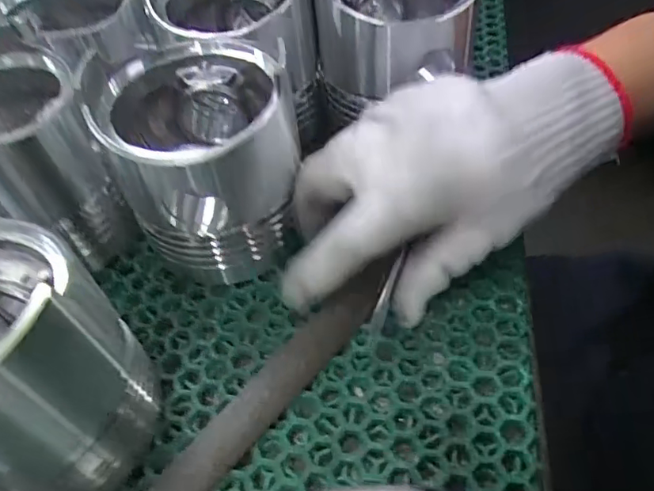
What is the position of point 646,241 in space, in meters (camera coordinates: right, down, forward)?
(0.246, -0.003, 0.424)

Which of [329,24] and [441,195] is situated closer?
[441,195]

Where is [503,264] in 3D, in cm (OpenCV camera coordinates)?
(8.4, 0.9, 26.1)

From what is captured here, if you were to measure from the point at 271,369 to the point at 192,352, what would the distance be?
4.0cm

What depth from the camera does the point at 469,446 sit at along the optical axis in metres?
0.212

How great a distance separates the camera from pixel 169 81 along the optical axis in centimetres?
26.0

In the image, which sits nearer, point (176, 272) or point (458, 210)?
point (458, 210)

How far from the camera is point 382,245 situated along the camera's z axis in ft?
0.755

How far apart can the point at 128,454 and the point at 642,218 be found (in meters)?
0.385

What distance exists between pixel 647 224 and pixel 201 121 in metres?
0.337

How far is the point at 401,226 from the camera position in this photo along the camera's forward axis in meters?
0.228

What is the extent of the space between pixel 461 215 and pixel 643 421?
19.5cm

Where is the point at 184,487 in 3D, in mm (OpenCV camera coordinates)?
(-53, 91, 207)

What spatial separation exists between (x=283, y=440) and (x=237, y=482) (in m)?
0.024

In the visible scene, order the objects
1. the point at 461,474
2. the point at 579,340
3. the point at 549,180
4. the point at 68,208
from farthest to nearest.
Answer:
the point at 579,340 → the point at 68,208 → the point at 549,180 → the point at 461,474

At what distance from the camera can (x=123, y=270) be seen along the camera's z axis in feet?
0.927

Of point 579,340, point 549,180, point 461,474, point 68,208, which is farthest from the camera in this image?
point 579,340

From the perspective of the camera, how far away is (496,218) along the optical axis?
22.9 cm

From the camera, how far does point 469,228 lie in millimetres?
231

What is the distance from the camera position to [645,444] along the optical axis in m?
0.314

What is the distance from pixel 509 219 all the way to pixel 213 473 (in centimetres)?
15.7

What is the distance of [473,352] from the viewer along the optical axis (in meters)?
0.238

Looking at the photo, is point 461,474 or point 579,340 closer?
point 461,474
